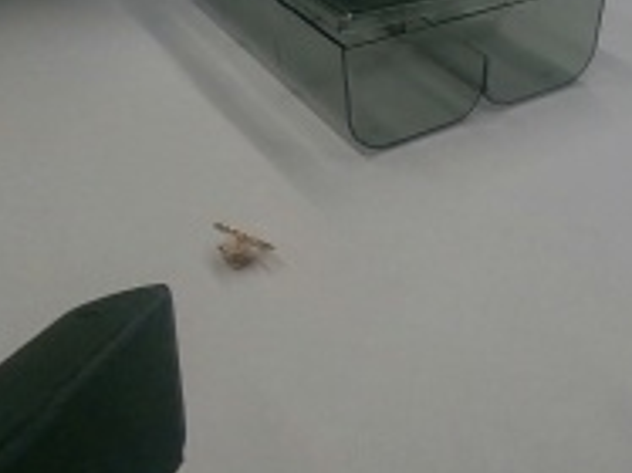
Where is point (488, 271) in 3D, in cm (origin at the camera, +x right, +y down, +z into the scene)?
(5.3, 1.1, 22.0)

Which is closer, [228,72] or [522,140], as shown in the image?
[522,140]

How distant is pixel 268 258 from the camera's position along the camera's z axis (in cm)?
23.4

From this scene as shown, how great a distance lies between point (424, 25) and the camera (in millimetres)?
258

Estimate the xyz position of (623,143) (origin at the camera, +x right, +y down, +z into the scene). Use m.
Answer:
(0.118, -0.036, 0.270)

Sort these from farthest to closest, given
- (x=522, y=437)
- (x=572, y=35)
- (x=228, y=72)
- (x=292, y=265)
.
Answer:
(x=228, y=72) > (x=572, y=35) > (x=292, y=265) > (x=522, y=437)

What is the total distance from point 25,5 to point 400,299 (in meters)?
0.29

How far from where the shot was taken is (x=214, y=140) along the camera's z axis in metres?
0.29

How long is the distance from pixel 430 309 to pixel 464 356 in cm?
2.0

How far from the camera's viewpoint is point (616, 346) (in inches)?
7.57

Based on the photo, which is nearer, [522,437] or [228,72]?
[522,437]

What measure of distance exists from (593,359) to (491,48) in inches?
5.41

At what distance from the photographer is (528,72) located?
0.961ft

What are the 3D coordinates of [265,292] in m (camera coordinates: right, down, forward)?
(-0.014, 0.017, 0.222)

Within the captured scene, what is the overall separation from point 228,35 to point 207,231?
0.499 ft

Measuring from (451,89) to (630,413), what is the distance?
0.483ft

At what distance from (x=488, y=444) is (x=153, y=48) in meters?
0.26

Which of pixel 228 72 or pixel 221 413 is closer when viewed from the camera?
pixel 221 413

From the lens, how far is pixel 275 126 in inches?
11.66

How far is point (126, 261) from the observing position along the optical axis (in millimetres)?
239

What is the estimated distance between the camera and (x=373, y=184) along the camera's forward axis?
26.1 cm

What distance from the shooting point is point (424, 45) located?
262mm

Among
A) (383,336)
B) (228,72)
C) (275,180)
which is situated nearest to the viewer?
(383,336)
